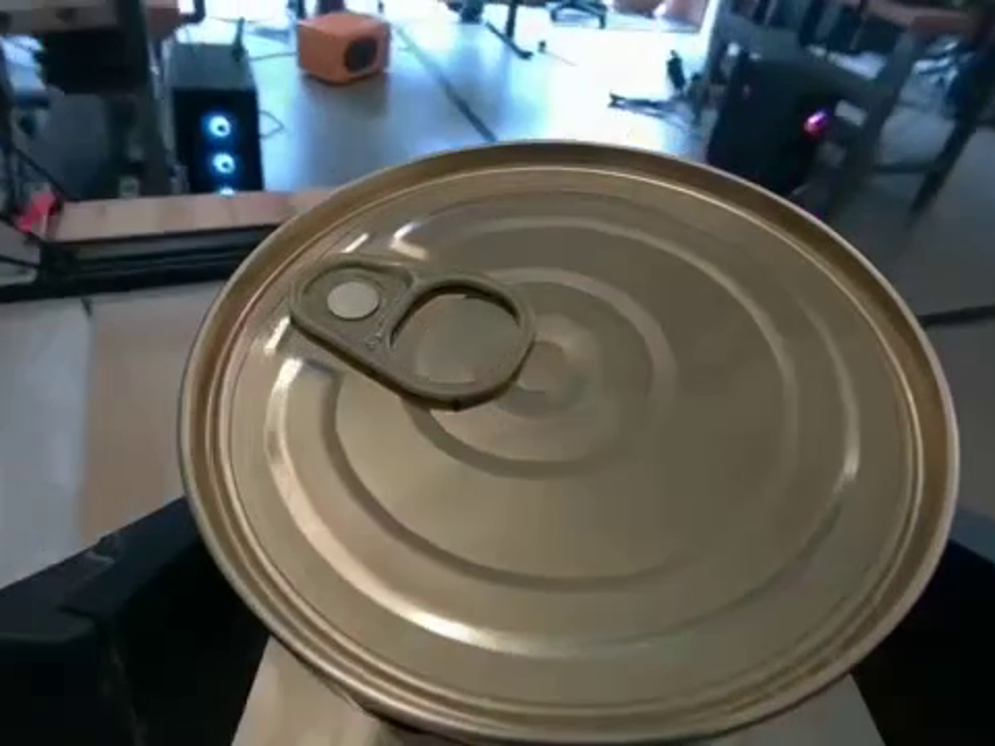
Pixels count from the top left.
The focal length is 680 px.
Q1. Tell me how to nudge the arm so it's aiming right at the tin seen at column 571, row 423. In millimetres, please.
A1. 0 right and 19 up

